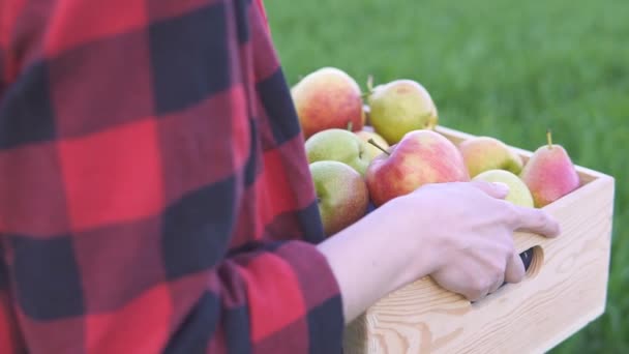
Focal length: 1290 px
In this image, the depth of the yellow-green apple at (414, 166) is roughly 103 cm.
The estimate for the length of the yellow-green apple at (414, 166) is 8 cm.
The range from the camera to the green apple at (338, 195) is 100 cm.
